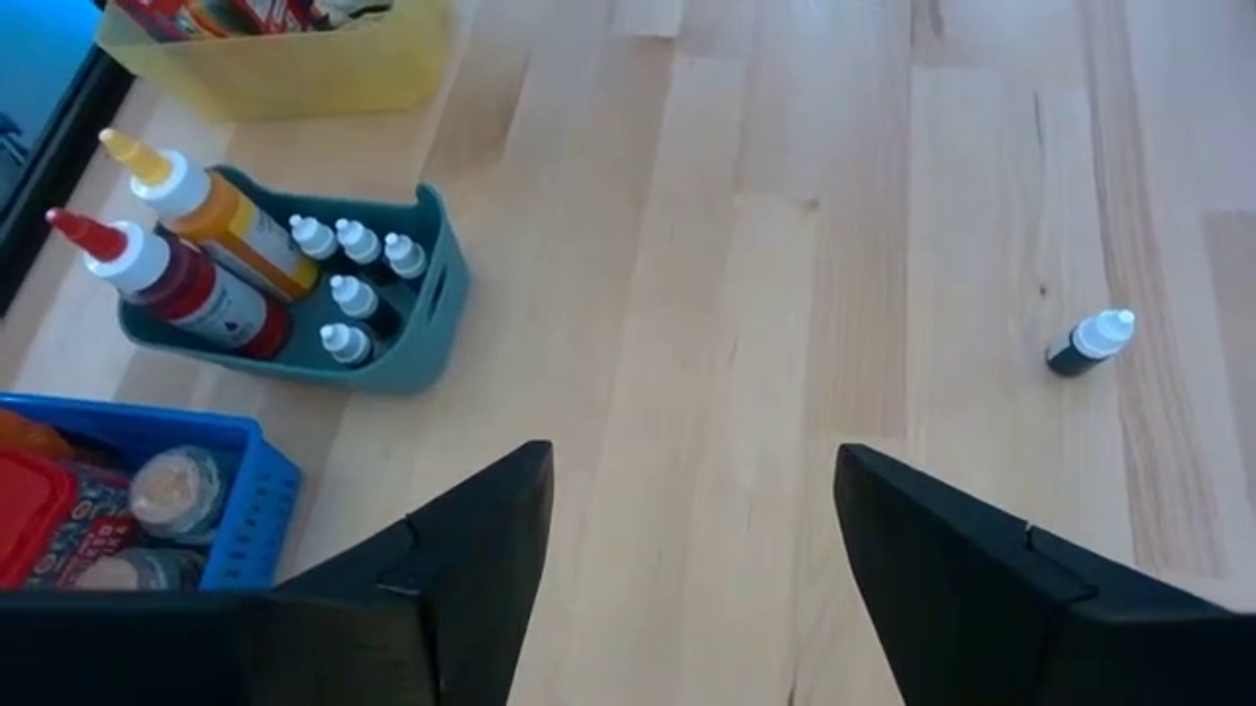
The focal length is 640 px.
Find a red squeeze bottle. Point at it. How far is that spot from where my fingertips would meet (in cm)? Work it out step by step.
Where the fingertips would meet: at (692, 470), depth ~ 11.0 cm
Red squeeze bottle: at (167, 277), depth ~ 27.9 cm
Forward = object depth - fingertip depth = 27.9 - 11.0 = 16.9 cm
Right of the fingertips ~ -21.7 cm
Down from the fingertips ~ -5.5 cm
Straight-line distance = sqrt(forward**2 + right**2 + down**2) = sqrt(16.9**2 + (-21.7)**2 + (-5.5)**2) = 28.0 cm
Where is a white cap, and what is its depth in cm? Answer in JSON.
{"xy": [403, 253], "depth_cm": 31.5}
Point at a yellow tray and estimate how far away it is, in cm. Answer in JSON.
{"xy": [356, 69], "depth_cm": 37.3}
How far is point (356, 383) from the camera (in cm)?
29.2
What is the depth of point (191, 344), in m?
0.31
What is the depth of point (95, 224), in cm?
25.5
